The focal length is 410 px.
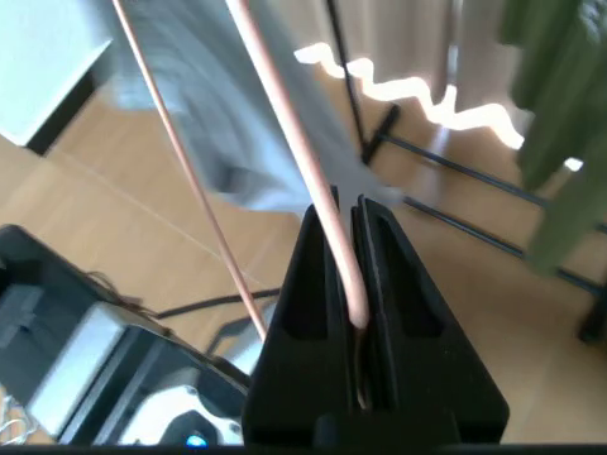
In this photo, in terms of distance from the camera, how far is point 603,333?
0.911 metres

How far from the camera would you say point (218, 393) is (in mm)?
395

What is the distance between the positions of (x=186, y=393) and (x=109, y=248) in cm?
119.6

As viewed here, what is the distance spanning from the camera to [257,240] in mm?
1272

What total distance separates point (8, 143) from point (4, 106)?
0.687ft

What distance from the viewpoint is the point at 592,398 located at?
35.89 inches

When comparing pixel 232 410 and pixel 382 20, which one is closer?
pixel 232 410

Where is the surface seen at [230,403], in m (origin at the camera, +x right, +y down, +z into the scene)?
(-0.069, 0.166, 0.389)

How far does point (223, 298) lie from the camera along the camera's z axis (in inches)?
49.47

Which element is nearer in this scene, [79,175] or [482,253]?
[482,253]

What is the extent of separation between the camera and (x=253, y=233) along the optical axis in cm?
128.3

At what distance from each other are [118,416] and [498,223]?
98.5 centimetres

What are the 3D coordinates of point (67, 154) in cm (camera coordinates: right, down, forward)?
(-93.4, -28.8, 164.2)

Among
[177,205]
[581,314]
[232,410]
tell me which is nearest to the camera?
[232,410]

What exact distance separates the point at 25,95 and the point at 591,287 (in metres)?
2.042

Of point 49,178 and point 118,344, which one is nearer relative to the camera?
point 118,344

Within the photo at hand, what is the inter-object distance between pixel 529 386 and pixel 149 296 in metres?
1.112

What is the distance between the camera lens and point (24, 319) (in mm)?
470

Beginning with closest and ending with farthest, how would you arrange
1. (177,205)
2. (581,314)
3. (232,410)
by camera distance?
(232,410)
(581,314)
(177,205)

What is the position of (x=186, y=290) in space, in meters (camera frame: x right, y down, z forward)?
(-0.368, 0.197, 1.304)

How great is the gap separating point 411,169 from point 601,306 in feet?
1.890

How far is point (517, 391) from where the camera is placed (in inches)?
37.85

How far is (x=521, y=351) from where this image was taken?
98.0 cm
